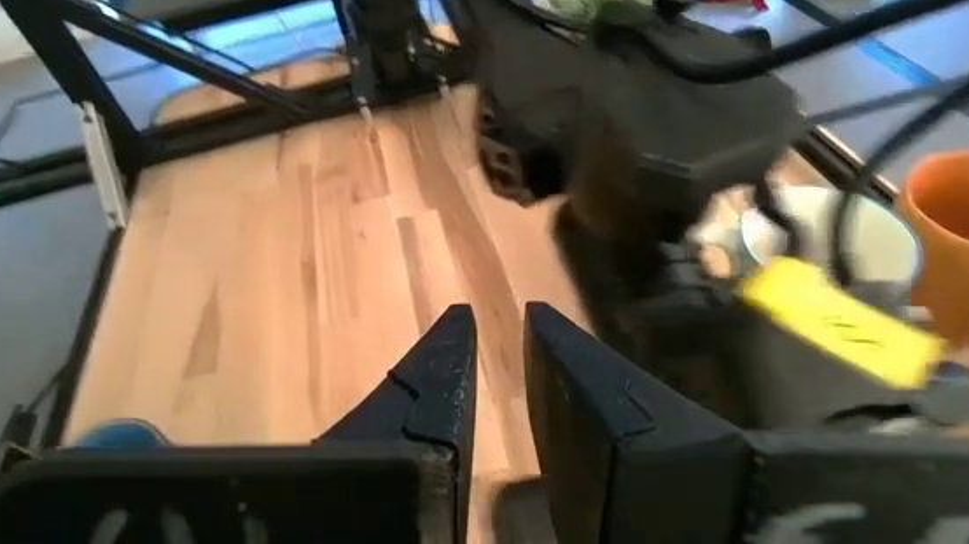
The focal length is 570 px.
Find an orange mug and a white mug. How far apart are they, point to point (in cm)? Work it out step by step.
Orange mug: at (947, 196), depth ≈ 35.2 cm
White mug: at (884, 247), depth ≈ 30.2 cm
Offset in the image plane ≈ 8.4 cm
Depth offset = 35.2 - 30.2 = 5.0 cm
Total distance = sqrt(offset in the image plane^2 + depth offset^2) = sqrt(8.4^2 + 5.0^2) = 9.8 cm
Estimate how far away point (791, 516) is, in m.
0.036
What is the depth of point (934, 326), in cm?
34.7
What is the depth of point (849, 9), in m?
2.212
